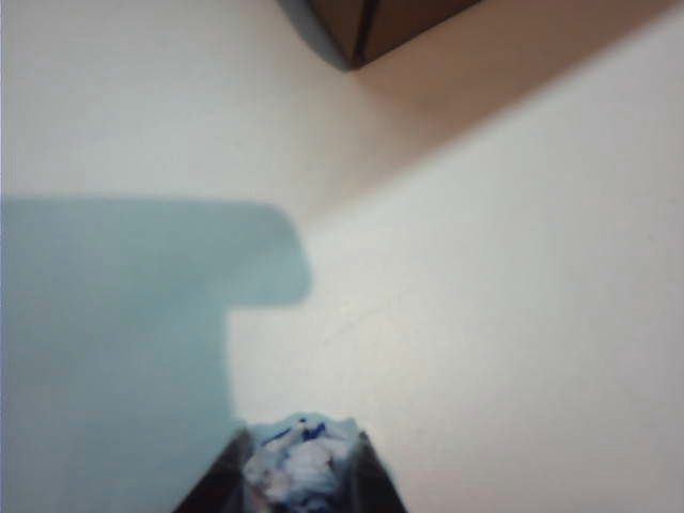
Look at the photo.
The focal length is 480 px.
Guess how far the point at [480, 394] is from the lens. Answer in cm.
11.7

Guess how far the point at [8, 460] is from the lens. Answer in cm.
10.1

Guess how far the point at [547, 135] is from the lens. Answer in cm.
12.7

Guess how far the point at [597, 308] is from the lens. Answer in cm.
12.4

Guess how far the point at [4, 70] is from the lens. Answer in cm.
10.8

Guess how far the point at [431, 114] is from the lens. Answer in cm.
12.3

